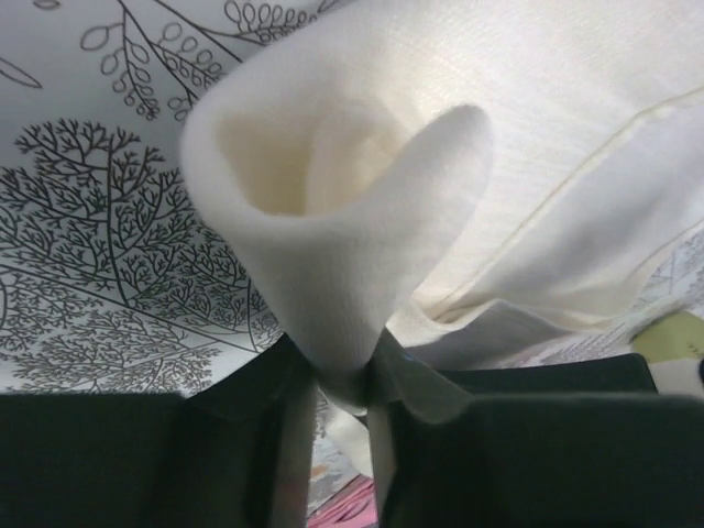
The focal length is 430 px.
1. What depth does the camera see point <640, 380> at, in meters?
0.172 m
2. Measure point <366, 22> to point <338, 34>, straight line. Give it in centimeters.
0.6 cm
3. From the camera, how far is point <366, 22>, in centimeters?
7.8 cm
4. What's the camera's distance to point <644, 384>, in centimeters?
17.2 cm
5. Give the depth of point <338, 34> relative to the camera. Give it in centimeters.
7.8 cm
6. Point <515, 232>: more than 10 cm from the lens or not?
Yes
